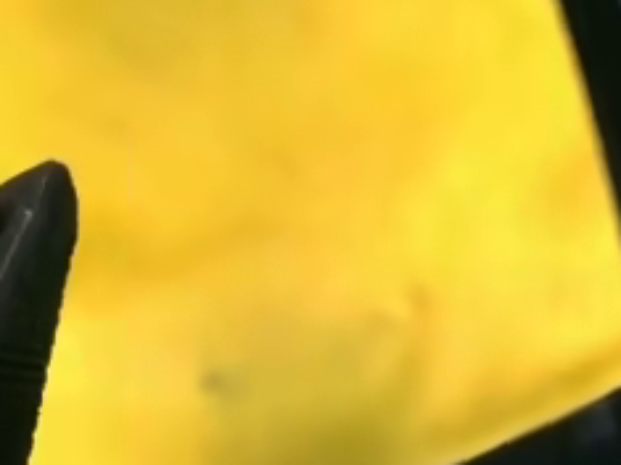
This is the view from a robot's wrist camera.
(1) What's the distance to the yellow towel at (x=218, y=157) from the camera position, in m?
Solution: roughly 0.306 meters
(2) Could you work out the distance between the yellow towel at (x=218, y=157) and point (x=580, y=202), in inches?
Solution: roughly 5.8 inches
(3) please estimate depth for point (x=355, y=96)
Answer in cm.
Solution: roughly 32.3 centimeters
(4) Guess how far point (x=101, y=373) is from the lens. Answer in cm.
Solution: roughly 28.3 centimeters
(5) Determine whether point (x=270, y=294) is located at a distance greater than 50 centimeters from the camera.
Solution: no
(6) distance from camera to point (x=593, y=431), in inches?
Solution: roughly 13.6 inches
